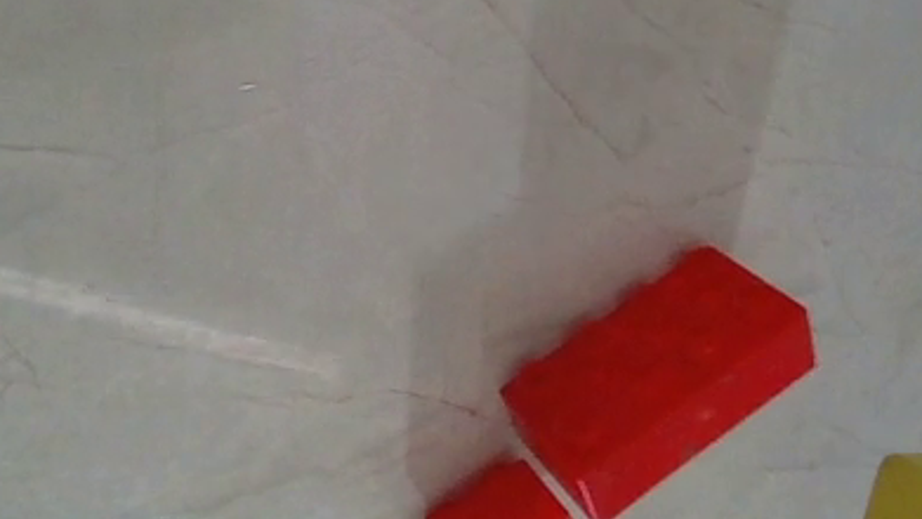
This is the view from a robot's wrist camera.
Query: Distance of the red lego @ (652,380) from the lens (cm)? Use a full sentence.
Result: The camera sees the red lego @ (652,380) at a depth of 20.0 cm.
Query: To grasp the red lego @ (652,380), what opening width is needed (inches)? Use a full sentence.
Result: A gripper closing on the red lego @ (652,380) needs an opening of about 1.4 in.
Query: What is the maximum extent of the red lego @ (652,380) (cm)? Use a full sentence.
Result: Physically, the red lego @ (652,380) is about 6.4 cm in length.
